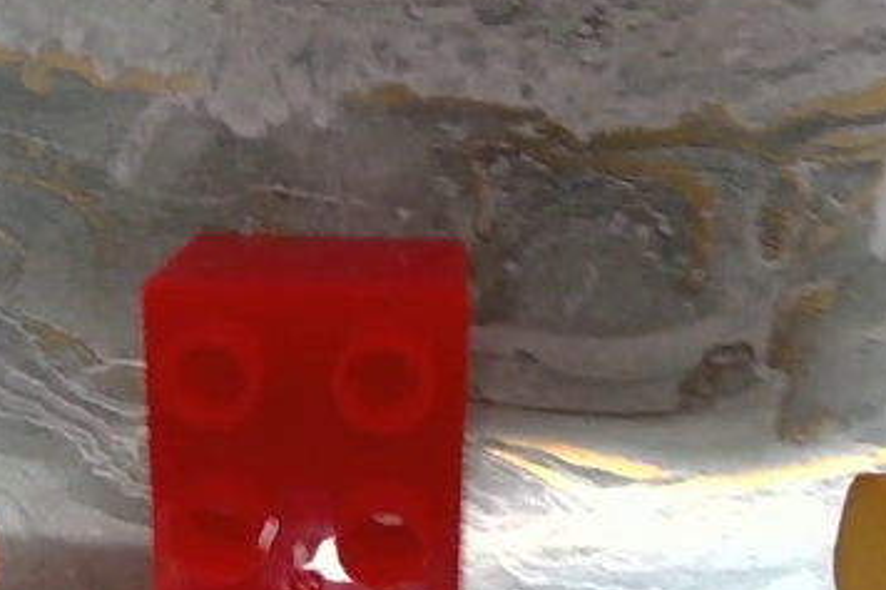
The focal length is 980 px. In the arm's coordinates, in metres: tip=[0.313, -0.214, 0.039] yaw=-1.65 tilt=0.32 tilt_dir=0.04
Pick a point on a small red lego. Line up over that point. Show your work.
Small red lego: at (309, 354)
Where the gripper would land: (410, 517)
Error right in the picture ≈ -0.009 m
Error up in the picture ≈ 0.016 m
Picture right, in the arm's axes = (cos(yaw), sin(yaw)) = (cos(-1.65), sin(-1.65)) = (-0.079, -0.997)
Picture up, in the arm's axes = (-sin(yaw), cos(yaw)) = (0.997, -0.079)
Move = error right × picture right + error up × picture up = -0.009 × (-0.079, -0.997) + 0.016 × (0.997, -0.079) = (0.017, 0.008) m
New position = tip + move = (0.313, -0.214) + (0.017, 0.008) = (0.330, -0.206) m
Length of the move = √(0.017² + 0.008²) = 0.019 m
Lined up before the move (within 0.02 m)? 0.019 < 0.02, so yes
